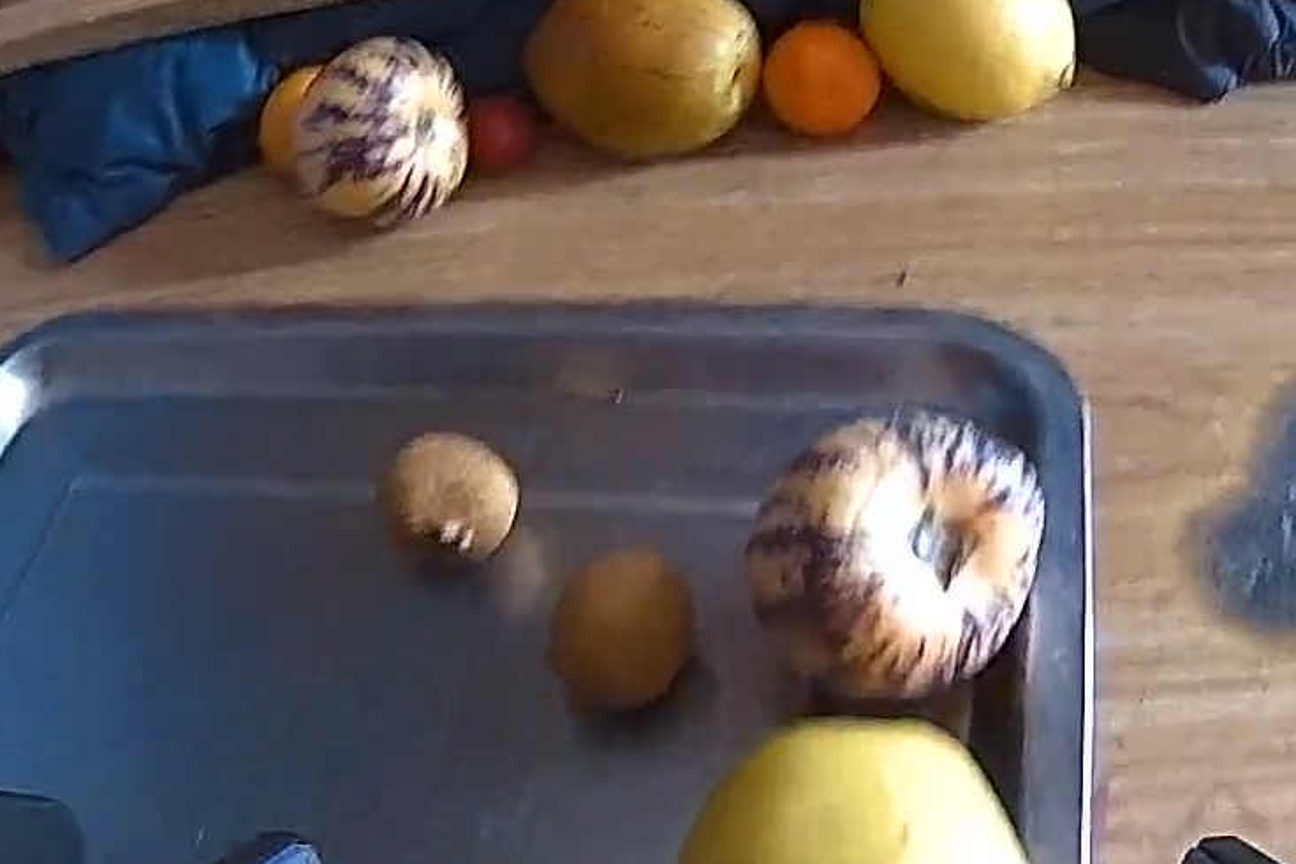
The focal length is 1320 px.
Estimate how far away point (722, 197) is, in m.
0.365
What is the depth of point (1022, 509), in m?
0.228
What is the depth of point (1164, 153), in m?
0.357
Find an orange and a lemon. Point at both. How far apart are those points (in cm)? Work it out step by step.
Orange: at (817, 69), depth ~ 36.0 cm
Lemon: at (964, 13), depth ~ 34.5 cm
Gap in the image plane ~ 4.2 cm
Depth gap = 36.0 - 34.5 = 1.5 cm
Total distance = sqrt(gap in the image plane**2 + depth gap**2) = sqrt(4.2**2 + 1.5**2) = 4.5 cm
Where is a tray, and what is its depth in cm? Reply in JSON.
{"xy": [132, 593], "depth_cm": 29.0}
